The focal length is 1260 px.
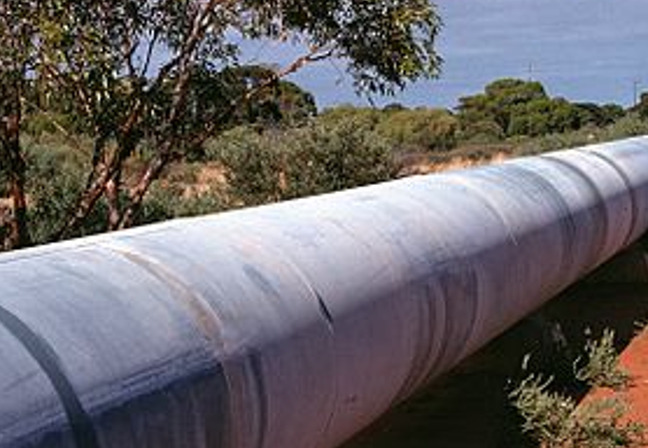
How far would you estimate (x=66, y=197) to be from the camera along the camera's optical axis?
508 inches

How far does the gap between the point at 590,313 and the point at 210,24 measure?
3.88 m

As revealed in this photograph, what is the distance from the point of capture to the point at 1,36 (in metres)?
9.18

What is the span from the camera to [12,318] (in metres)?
2.63

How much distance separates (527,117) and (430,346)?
52268 millimetres

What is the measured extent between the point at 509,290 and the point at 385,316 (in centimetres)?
165

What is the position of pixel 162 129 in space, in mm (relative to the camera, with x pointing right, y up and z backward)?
(-1386, 808, -10679)

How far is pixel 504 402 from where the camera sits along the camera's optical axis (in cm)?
717

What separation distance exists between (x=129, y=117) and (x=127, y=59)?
22.6 inches

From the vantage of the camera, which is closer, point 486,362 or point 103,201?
point 486,362

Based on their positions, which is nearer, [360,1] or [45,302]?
[45,302]

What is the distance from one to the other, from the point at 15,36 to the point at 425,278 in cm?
560

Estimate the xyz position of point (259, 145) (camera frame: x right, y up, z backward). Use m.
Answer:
(-0.88, 1.07, -17.12)

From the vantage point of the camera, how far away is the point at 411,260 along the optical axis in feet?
15.3

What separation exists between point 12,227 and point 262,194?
7.03 m

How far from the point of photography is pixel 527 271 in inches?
239

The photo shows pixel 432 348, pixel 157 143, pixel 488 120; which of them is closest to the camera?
pixel 432 348

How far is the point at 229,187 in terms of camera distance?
17294 millimetres

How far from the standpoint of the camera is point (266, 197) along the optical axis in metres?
16.8

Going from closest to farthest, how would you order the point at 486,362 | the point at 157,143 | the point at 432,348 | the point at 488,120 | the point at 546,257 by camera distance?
the point at 432,348
the point at 546,257
the point at 486,362
the point at 157,143
the point at 488,120

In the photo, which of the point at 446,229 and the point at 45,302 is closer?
the point at 45,302

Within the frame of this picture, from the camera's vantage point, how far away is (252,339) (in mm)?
3351

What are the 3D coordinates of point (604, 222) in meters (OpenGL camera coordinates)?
(1.77, 0.01, -8.05)
